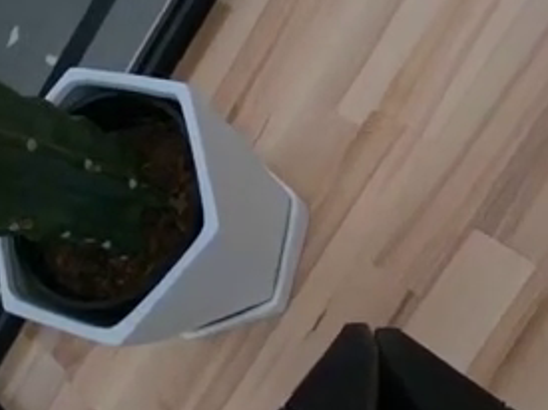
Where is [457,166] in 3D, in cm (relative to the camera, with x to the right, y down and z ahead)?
(11.1, -2.3, 38.5)

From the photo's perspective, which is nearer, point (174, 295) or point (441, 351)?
point (174, 295)

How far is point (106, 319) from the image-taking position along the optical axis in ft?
1.01

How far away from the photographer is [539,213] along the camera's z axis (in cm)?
35.8

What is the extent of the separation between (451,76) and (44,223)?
25.5 cm

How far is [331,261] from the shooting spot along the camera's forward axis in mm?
407

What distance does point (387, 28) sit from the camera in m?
0.42

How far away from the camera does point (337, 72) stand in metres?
0.43

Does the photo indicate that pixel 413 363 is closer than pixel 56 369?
Yes

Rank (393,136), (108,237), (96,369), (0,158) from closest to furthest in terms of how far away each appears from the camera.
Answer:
(0,158) → (108,237) → (393,136) → (96,369)

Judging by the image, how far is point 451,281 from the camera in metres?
0.37

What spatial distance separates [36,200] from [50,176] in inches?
0.43

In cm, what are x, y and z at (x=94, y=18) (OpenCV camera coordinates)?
(-44.9, -46.7, 169.3)

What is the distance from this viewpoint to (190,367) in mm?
436

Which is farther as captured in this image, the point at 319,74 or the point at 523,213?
the point at 319,74

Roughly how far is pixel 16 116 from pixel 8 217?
3.9 cm

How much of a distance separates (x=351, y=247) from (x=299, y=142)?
0.08 m

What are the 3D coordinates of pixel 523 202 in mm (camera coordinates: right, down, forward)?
(144, -2, 363)

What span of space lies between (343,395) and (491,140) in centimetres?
33.1

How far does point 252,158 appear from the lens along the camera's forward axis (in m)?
0.36

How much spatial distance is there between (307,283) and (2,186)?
0.698 ft

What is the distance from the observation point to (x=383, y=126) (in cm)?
41.0

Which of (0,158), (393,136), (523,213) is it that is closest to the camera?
(0,158)
